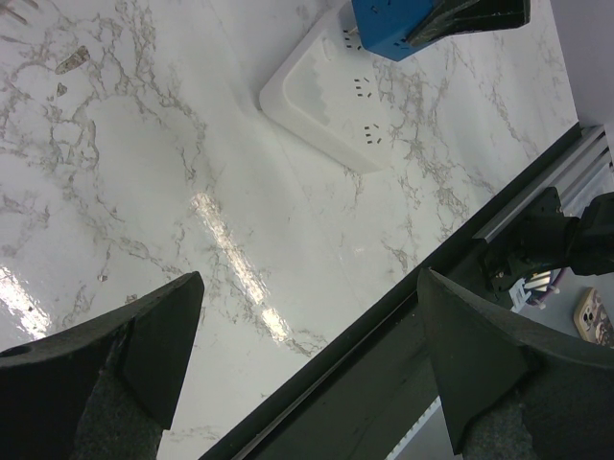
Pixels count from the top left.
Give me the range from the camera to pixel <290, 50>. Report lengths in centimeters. 33.2 centimetres
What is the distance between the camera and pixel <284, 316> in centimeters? 33.6 centimetres
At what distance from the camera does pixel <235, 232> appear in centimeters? 31.0 centimetres
